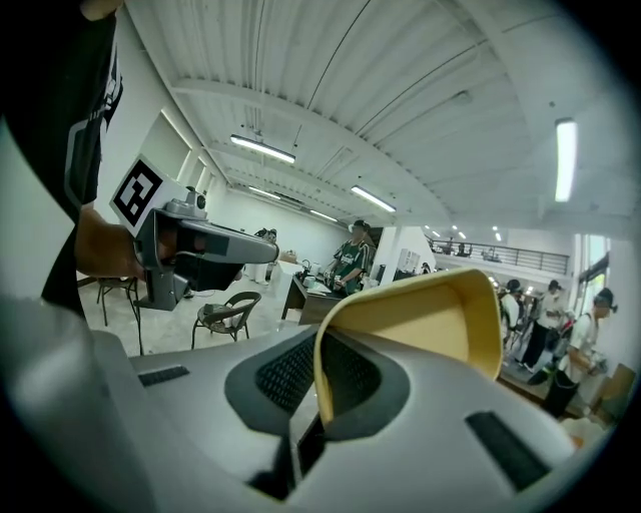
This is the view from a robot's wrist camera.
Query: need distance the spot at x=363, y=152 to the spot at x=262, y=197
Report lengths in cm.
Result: 409.5
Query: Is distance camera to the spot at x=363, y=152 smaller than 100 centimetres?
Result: No.
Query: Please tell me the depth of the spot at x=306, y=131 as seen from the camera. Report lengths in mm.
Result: 1932
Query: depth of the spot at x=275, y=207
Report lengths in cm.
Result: 508.2
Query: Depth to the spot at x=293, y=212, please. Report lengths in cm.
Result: 527.1
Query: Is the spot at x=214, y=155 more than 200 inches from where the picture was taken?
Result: No.
